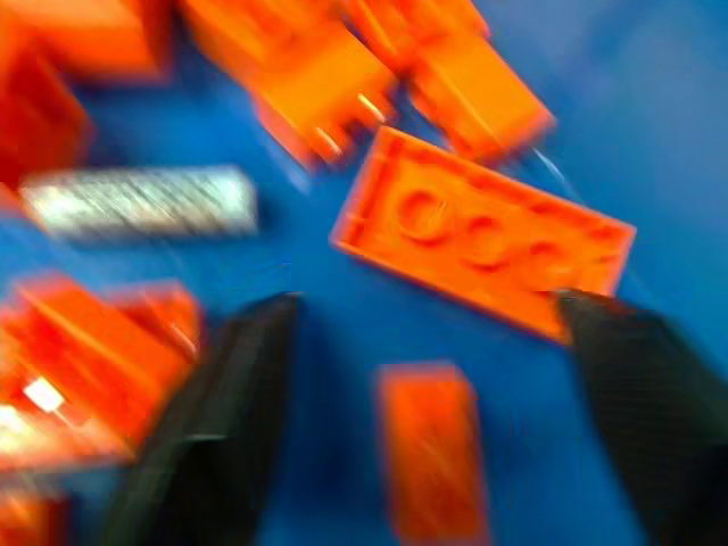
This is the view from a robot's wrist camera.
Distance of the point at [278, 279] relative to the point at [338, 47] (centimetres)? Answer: Roughly 5.9 centimetres.
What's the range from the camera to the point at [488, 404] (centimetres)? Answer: Looks like 10.0 centimetres.
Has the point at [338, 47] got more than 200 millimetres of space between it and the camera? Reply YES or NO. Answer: NO.
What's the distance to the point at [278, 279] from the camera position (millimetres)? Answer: 104 millimetres from the camera.
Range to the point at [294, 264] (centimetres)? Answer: 10.5 centimetres.
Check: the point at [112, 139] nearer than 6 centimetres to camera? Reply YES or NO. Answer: NO.
